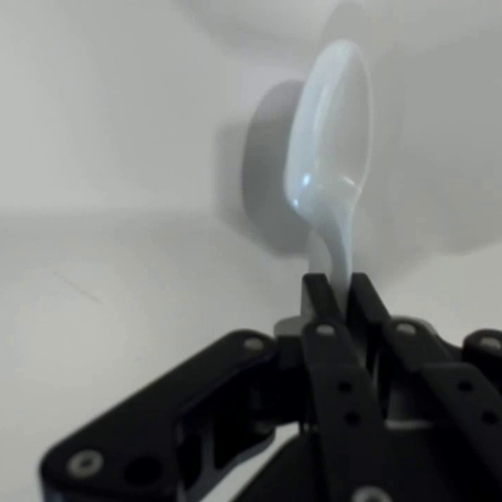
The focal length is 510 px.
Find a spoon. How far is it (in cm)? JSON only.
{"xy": [328, 150], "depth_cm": 17.1}
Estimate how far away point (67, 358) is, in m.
0.20
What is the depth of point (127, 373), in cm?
19.8
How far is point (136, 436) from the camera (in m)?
0.09
